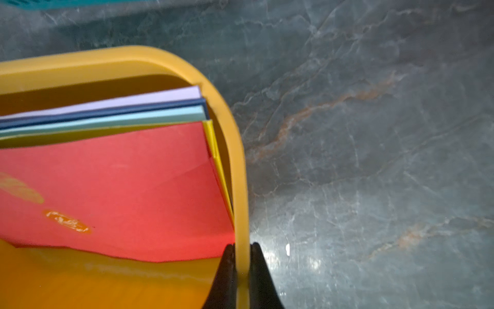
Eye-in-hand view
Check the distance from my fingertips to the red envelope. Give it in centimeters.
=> About 7.5 centimetres straight-line.
